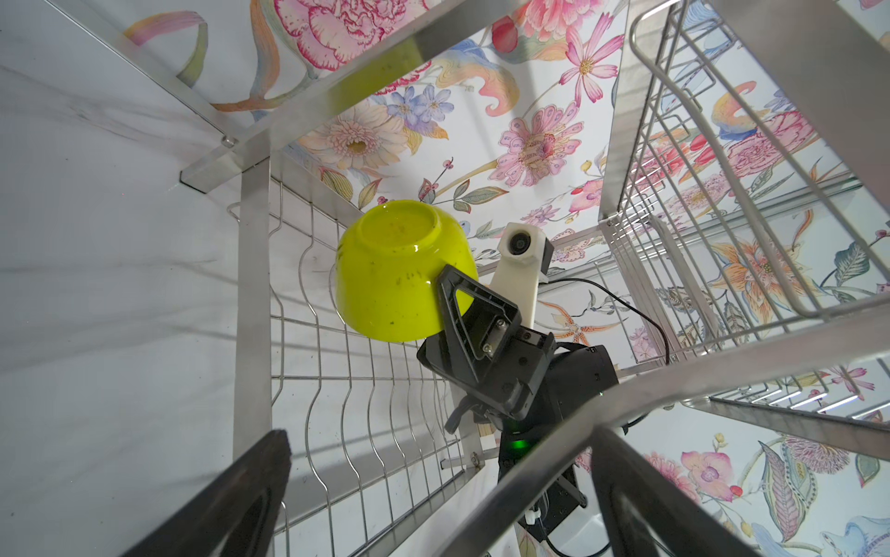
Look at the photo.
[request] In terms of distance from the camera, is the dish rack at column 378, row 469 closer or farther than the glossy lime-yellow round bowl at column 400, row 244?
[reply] farther
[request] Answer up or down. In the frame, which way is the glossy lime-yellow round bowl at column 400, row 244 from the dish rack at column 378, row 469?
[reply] up
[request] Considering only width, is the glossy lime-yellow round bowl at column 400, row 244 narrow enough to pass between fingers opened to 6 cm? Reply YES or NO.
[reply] NO
